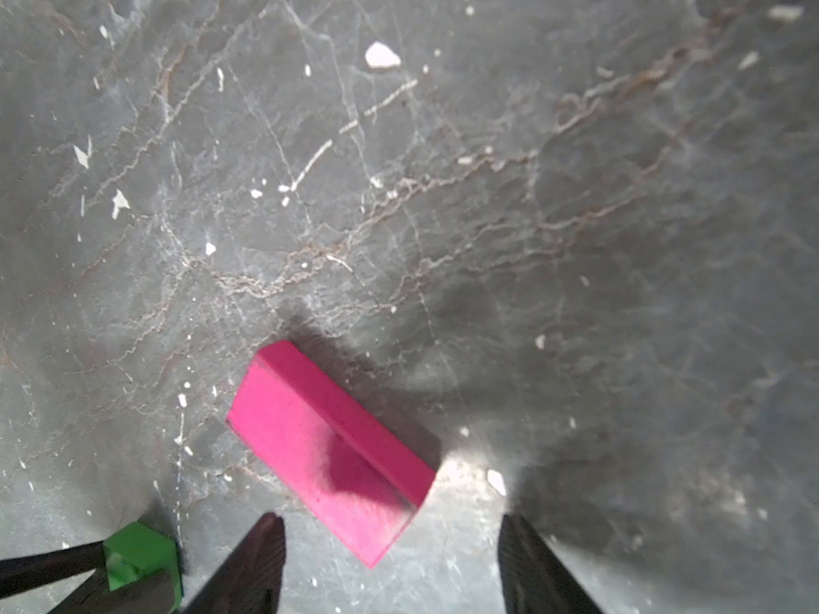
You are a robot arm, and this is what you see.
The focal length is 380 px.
- Left/right offset of the lone magenta block with respect to the end effector? Round it. Spell it out.
- left: two centimetres
- Would the gripper still be short of the lone magenta block after advancing 3 centimetres in the direction it points? Answer yes or no.
- no
- Up or down, in the image from the gripper's camera, to point the fingers at the lone magenta block?
- up
